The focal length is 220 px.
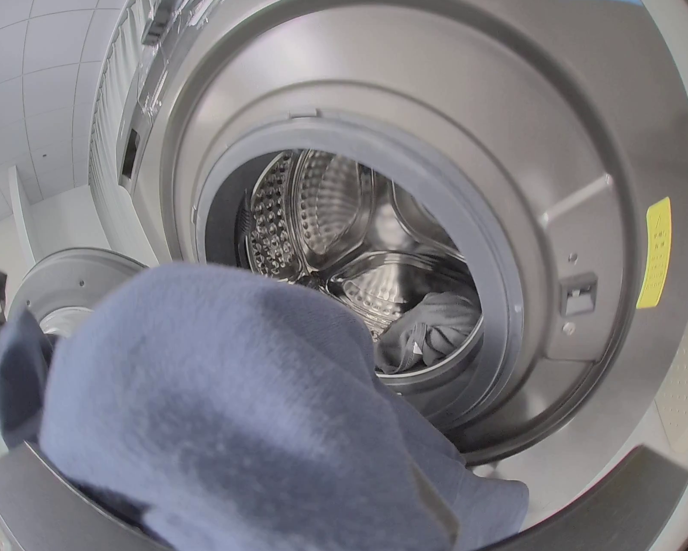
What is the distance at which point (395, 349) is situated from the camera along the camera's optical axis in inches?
12.12

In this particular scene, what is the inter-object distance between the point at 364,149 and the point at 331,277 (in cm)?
45.2

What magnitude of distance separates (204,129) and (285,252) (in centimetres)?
37.9

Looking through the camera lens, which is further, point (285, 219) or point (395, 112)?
point (285, 219)

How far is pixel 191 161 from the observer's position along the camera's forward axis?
174 mm

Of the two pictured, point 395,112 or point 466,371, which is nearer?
point 395,112

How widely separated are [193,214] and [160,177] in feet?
0.264

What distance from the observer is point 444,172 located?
94 mm

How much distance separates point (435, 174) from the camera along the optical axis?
0.314ft

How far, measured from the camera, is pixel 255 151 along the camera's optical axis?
0.131 m

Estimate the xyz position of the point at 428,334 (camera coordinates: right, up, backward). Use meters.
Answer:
(0.103, -0.072, -0.260)

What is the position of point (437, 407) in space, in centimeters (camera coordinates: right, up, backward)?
(8.9, -12.4, -18.5)

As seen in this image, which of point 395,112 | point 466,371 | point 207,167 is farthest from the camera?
point 466,371

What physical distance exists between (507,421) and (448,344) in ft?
0.381

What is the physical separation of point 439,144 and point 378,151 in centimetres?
3.0

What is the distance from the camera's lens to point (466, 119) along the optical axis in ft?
0.265

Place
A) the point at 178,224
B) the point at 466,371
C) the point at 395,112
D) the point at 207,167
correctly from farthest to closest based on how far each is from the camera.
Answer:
the point at 178,224, the point at 466,371, the point at 207,167, the point at 395,112

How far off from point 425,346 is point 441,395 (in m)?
0.064

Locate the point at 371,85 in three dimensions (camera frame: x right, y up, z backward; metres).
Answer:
(0.015, 0.095, -0.090)

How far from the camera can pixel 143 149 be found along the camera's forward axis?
0.189 m

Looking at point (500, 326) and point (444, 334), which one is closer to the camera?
point (500, 326)

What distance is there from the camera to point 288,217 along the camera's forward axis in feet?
1.663

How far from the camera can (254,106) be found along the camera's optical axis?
0.122m
